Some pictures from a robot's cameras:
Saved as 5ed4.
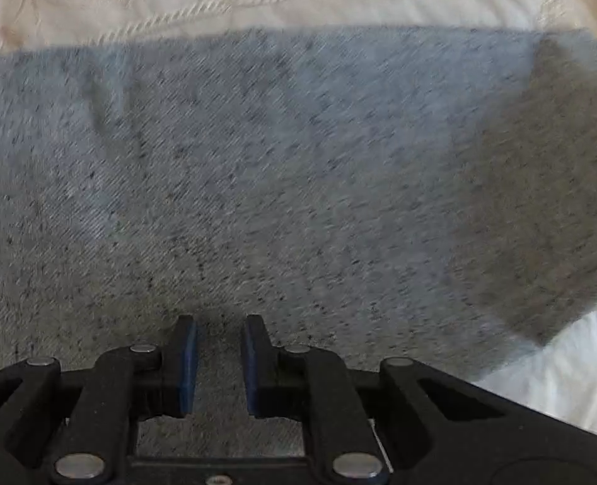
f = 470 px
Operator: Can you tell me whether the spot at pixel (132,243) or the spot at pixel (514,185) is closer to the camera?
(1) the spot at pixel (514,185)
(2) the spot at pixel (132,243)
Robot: 2
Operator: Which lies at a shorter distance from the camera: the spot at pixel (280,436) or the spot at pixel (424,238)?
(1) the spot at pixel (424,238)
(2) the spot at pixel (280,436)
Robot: 2
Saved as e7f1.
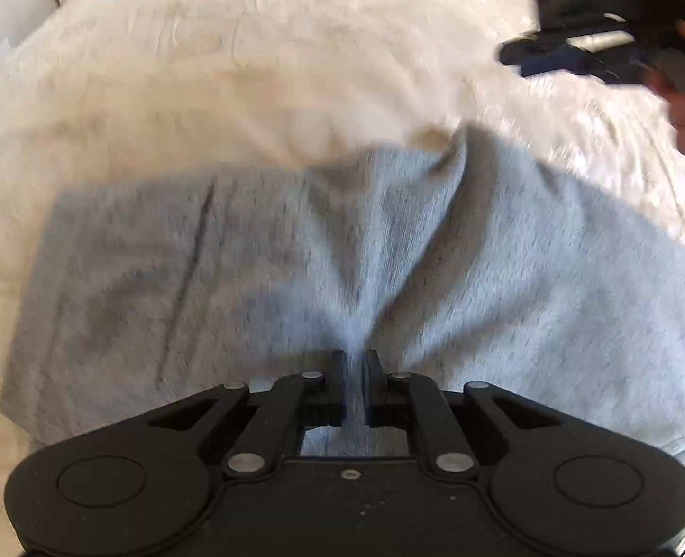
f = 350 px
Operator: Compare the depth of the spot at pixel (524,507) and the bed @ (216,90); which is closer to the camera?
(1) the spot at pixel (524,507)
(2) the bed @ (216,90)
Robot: 1
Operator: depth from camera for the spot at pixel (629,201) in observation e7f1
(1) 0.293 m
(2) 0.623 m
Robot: 1
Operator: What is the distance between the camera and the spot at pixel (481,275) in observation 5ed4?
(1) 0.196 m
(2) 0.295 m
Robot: 1
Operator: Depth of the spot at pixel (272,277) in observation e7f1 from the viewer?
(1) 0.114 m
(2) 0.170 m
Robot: 2
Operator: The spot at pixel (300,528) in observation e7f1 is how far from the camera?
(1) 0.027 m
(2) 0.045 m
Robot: 2
